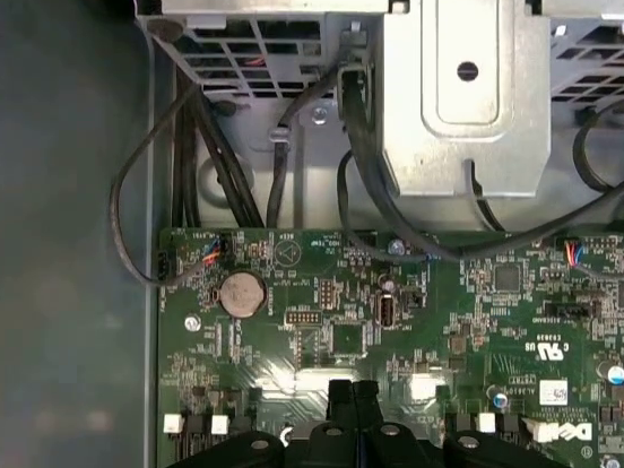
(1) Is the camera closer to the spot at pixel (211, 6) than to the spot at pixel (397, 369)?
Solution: yes
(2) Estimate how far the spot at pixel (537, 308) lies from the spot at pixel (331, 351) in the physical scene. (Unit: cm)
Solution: Around 9.8 centimetres, point to point.
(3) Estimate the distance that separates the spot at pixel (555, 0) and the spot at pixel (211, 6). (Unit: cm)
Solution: It's about 10.1 centimetres.
